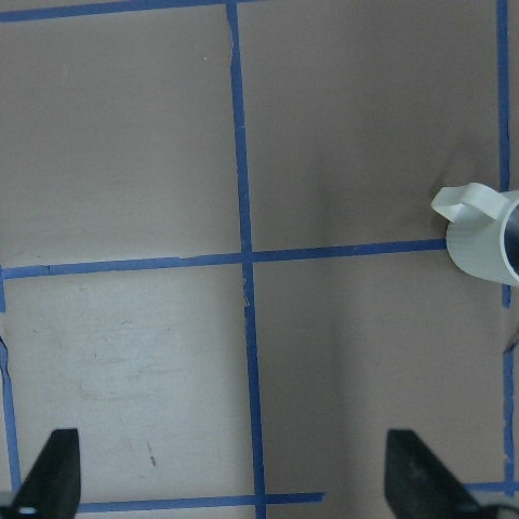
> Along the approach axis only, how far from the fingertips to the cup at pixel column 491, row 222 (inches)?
Roughly 9.2in ahead of the tips.
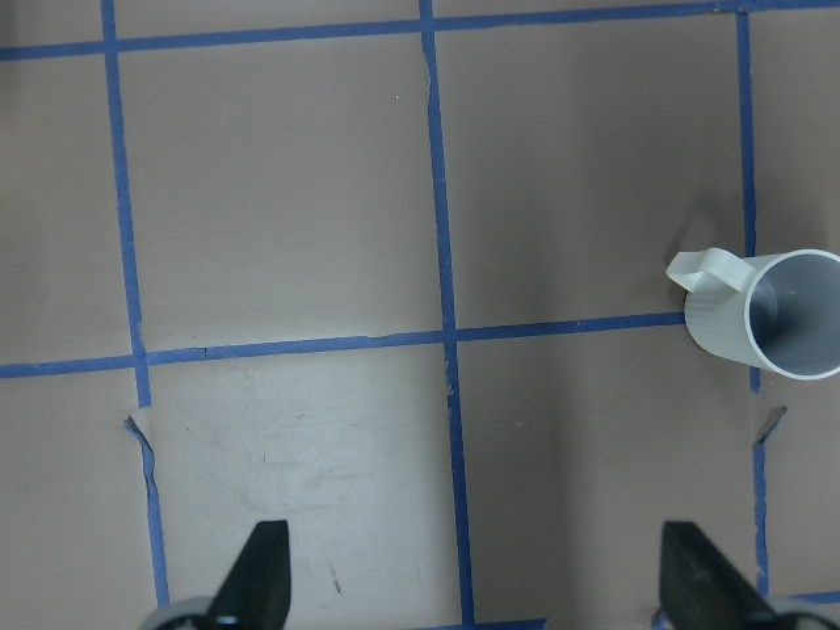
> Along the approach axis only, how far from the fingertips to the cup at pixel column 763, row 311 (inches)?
Roughly 12.7in ahead of the tips.
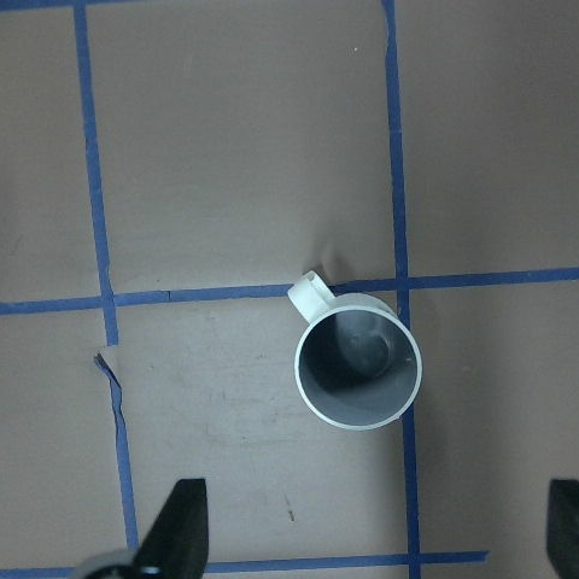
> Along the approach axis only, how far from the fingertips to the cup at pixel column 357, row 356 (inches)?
Roughly 11.7in ahead of the tips.
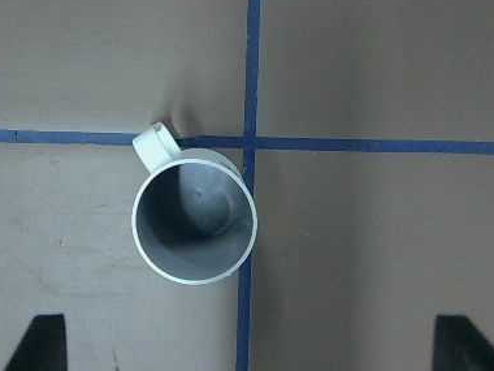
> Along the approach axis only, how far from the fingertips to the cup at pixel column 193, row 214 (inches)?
Roughly 12.8in ahead of the tips.
